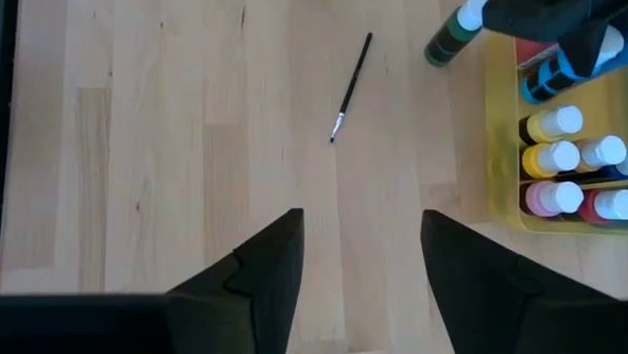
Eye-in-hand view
what's the forward distance to the white cap located at [615, 203] from the fingertips along the gripper's axis
Answer in meters.
Answer:
0.181 meters
Using the camera on my hand, how far up or down is the small blue paint bottle located at [554, 77] from where I point, in meters?
Answer:
Up: 0.018 meters
what sideways move puts the gripper in line with the white cap located at [615, 203], in meters?
Answer:
Right: 0.242 meters
The small blue paint bottle located at [554, 77]: left or right of the hand?
Answer:
Right
Teleop check — nudging the hand 0.1 meters forward, would it still be short of the small blue paint bottle located at [554, 77]?
Answer:
Yes
